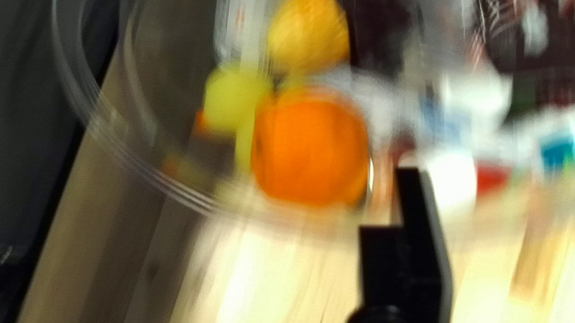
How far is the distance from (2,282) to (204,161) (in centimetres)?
20.9

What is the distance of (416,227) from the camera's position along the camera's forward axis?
0.118 meters

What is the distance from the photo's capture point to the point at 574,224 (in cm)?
53.6

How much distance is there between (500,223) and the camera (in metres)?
0.544

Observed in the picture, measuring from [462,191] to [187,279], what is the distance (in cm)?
27.0

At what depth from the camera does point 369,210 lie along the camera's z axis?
0.409 metres

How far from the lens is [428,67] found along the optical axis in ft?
1.291

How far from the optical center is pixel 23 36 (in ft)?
1.749

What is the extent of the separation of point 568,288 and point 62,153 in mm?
423

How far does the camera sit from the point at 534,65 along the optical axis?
1.164 feet

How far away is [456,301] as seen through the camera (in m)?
0.538

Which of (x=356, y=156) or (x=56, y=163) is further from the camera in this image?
(x=56, y=163)

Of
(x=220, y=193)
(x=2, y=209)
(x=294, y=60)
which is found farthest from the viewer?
(x=2, y=209)

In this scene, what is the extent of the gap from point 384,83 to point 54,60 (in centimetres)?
29.6

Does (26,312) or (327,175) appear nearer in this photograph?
(327,175)

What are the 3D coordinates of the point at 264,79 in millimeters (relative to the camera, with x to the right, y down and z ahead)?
(-14, -52, 454)

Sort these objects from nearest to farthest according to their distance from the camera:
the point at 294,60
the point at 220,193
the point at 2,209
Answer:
1. the point at 294,60
2. the point at 220,193
3. the point at 2,209

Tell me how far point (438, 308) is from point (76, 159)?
1.737ft

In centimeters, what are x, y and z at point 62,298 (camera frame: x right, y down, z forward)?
(-18.1, 11.2, 58.1)

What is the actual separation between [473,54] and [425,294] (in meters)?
0.287

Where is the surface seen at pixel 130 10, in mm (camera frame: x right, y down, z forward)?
(-103, -100, 485)

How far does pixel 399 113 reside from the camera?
15.34 inches
